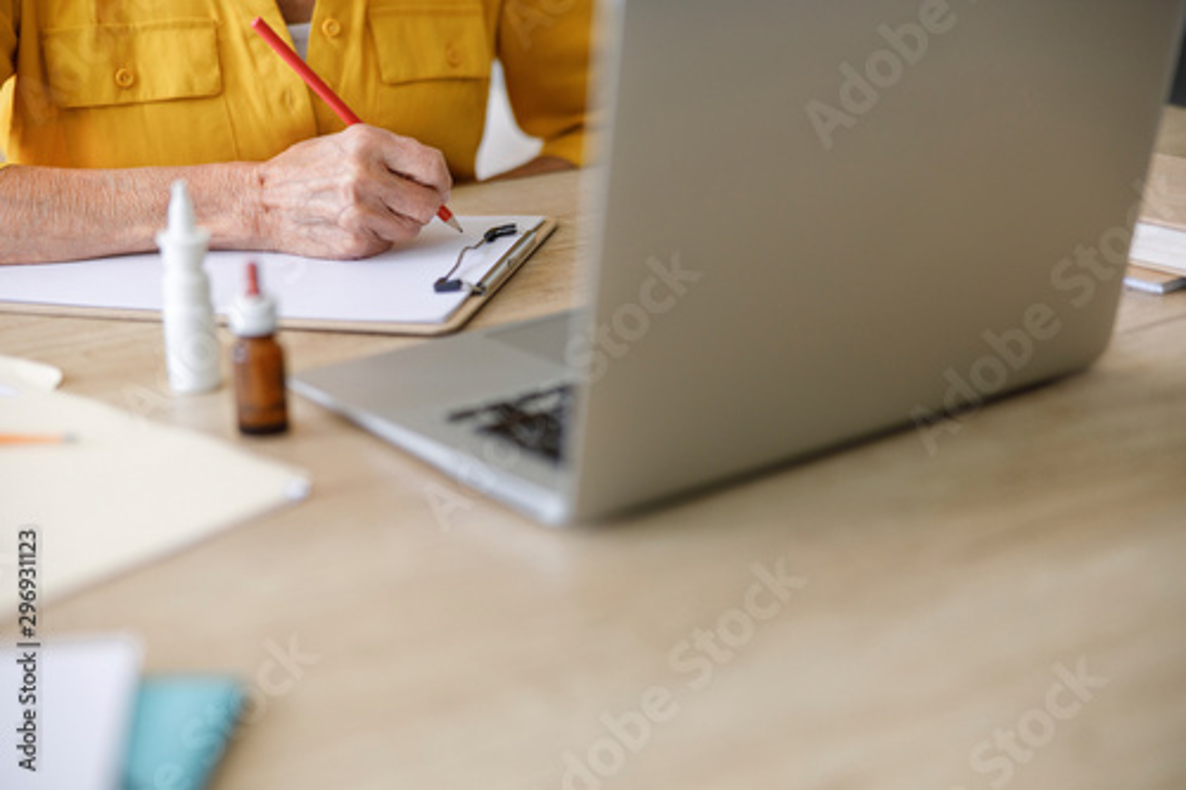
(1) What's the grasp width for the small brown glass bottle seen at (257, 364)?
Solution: ~23 millimeters
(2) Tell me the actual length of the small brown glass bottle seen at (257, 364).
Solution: ~78 millimeters
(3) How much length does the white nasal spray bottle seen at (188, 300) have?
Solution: ~100 millimeters
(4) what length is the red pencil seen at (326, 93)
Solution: ~175 millimeters
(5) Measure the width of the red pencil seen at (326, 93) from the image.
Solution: ~7 millimeters
